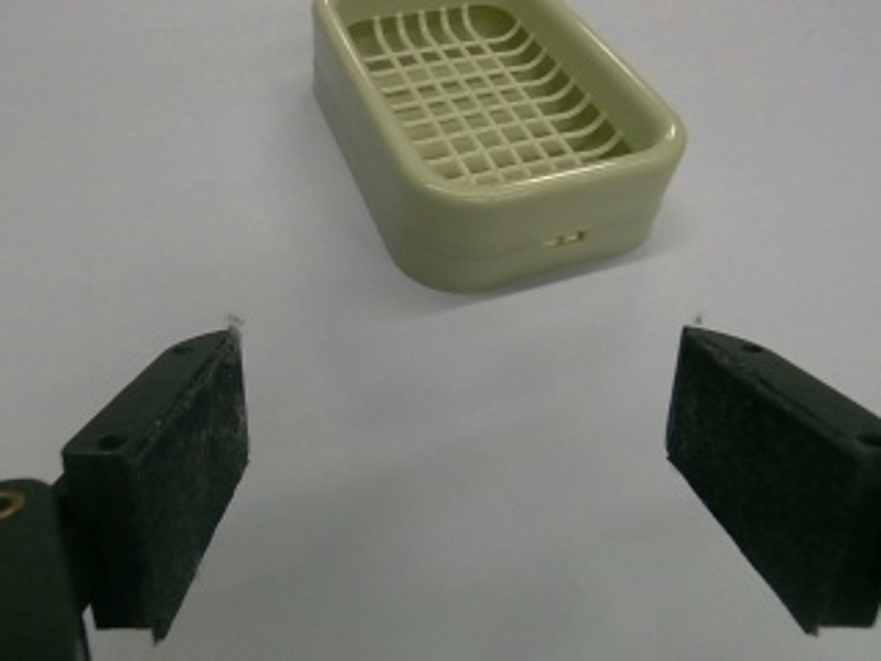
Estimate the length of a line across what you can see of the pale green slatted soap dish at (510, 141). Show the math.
True size ≈ 10.1 cm
Edges: (340, 145), (684, 145)
Apparent size = 684 - 340 = 344 px
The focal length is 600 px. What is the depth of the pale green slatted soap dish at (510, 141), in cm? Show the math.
Depth = focal length * true size / apparent size = 600 * 10.1 / 344 = 17.6 cm
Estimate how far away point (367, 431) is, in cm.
14.3
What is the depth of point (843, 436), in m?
0.067
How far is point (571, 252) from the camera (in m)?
0.171
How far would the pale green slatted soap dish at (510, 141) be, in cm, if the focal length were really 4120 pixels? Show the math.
Depth = focal length * true size / apparent size = 4120 * 10.1 / 344 = 121.0 cm
